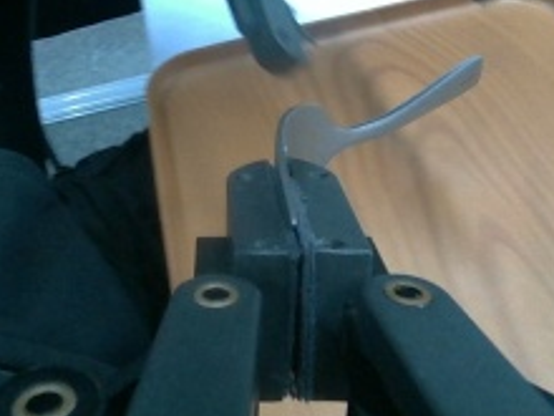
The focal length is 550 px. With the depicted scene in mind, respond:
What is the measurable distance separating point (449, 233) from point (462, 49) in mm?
136

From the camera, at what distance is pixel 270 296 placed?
0.08 meters

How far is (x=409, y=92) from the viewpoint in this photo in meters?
0.31

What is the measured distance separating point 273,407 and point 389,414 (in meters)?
0.15

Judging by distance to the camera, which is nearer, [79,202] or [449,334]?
[449,334]

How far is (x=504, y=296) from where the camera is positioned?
234mm

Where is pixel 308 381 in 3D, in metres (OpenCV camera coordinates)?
(0.005, 0.026, 0.085)

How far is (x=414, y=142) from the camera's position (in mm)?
289

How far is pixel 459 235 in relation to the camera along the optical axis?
25.3 cm

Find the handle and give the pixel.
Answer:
(419,102)

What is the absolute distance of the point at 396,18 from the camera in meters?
0.35

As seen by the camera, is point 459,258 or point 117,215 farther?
point 117,215

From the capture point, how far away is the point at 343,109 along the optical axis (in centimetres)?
30.8

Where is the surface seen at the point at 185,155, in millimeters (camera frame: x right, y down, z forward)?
(-51, -29, 297)

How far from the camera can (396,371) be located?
6.5 centimetres

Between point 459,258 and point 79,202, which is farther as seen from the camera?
point 79,202

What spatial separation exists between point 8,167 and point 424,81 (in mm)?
243

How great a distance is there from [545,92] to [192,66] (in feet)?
0.66
